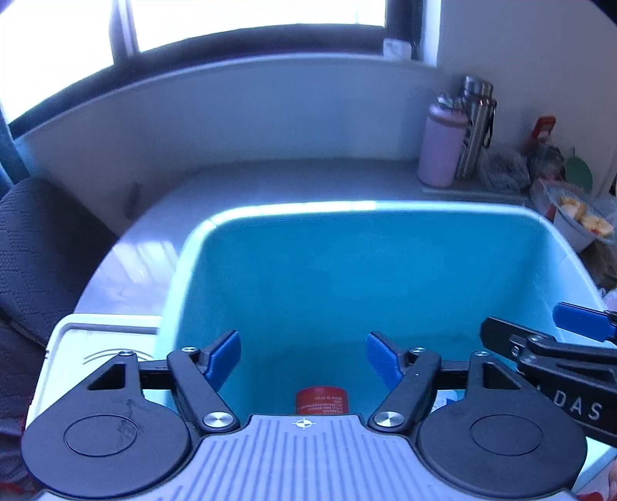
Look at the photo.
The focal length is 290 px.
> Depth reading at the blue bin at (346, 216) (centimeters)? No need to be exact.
20
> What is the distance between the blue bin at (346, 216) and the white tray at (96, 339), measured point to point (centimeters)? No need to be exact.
35
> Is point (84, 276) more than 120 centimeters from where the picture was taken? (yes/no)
No.
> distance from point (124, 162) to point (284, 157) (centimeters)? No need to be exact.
40
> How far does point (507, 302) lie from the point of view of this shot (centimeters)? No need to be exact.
25
